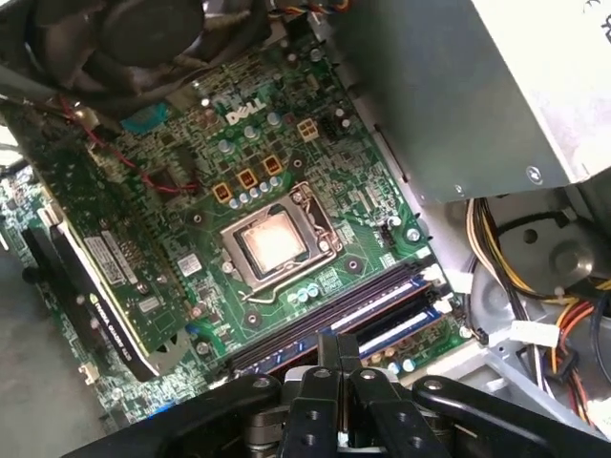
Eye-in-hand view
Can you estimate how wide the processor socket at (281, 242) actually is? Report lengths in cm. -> Approximately 6.8 cm.
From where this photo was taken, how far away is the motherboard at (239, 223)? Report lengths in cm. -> 24.3 cm from the camera.
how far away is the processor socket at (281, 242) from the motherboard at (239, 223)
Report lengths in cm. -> roughly 3.0 cm
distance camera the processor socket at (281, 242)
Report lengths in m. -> 0.241 m.
